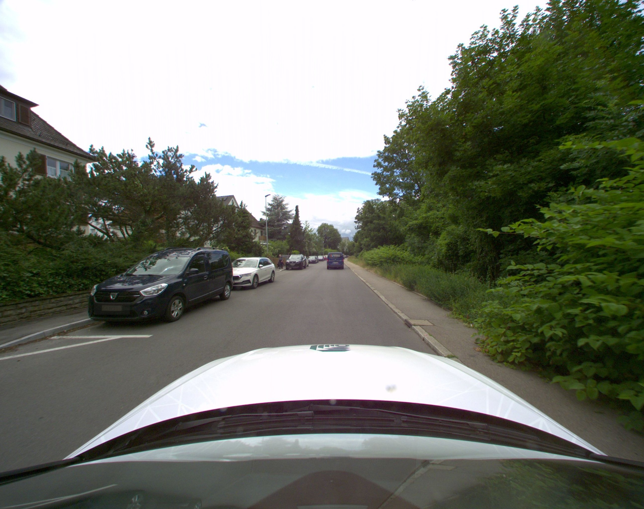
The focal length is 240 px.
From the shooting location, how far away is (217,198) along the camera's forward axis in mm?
14370

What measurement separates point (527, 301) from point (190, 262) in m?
7.06

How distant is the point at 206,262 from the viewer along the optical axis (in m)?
7.33

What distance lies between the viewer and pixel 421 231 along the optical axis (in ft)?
54.9

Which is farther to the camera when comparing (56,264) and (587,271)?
(56,264)

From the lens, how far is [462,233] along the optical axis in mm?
11338

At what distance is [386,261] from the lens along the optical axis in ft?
51.7

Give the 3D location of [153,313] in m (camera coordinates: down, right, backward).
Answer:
(1.30, -3.78, -5.25)

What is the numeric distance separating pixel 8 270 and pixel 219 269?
14.2 ft

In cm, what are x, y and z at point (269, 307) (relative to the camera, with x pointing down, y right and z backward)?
(160, -172, -721)

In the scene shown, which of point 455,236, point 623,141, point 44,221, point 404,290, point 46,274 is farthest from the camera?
point 455,236

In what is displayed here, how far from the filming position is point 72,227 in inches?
272

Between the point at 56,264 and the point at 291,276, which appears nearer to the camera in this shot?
the point at 56,264

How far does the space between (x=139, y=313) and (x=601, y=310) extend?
680 cm

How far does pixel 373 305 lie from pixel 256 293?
5.10 m

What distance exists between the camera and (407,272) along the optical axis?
9.46 m

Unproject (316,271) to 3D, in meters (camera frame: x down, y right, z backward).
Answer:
(1.77, -0.95, -23.13)

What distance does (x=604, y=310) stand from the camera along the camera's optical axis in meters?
1.52

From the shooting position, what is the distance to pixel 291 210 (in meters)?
65.8

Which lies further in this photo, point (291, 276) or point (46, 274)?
point (291, 276)

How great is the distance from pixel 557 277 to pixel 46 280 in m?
9.55

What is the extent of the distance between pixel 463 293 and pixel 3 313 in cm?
1064

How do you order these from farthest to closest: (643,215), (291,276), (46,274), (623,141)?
(291,276) → (46,274) → (623,141) → (643,215)
